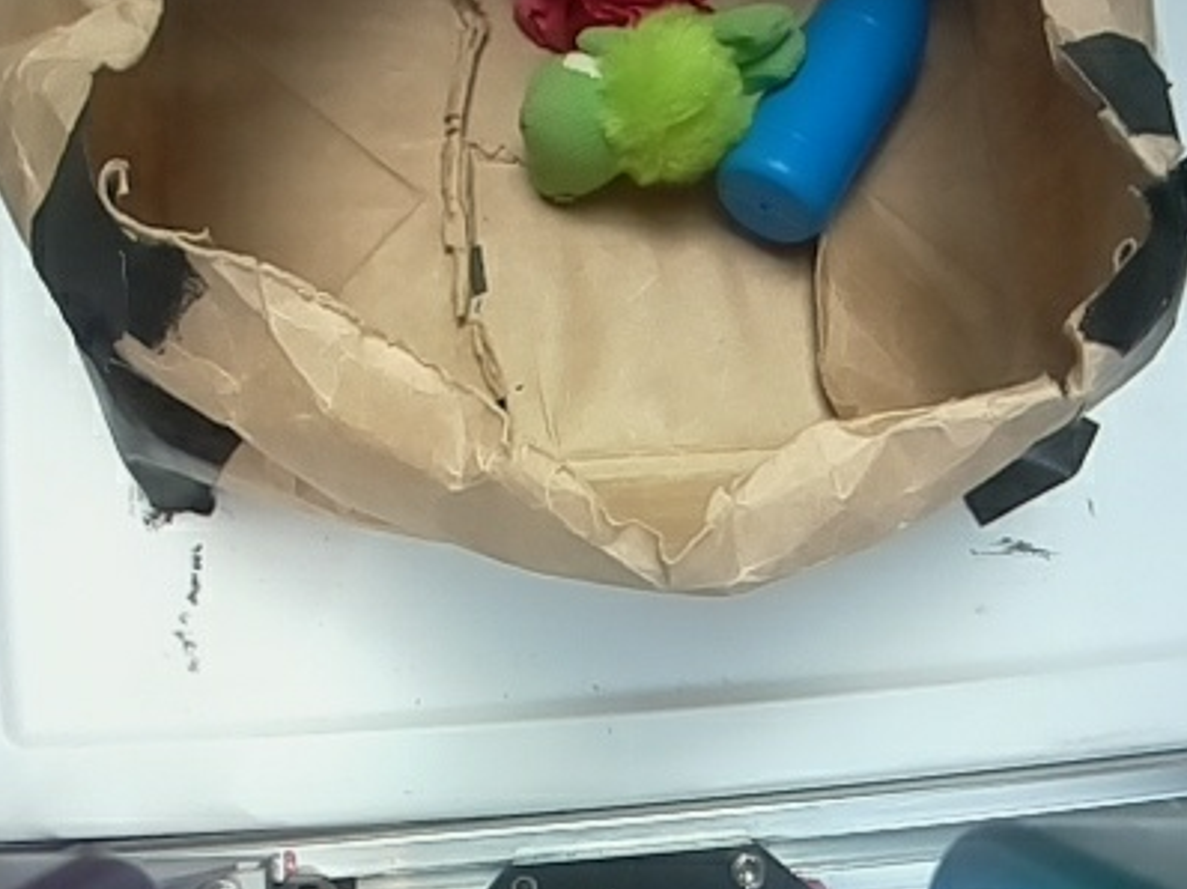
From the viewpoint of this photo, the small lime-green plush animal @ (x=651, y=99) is 24.9 centimeters away.
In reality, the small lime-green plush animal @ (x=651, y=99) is 4.2 centimeters wide.
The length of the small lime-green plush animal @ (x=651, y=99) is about 7.2 centimeters.
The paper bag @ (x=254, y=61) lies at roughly 29.0 centimeters from the camera.
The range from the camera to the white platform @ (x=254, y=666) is 27.9 centimeters.
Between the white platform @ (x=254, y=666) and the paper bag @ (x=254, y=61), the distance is 18.1 centimeters.
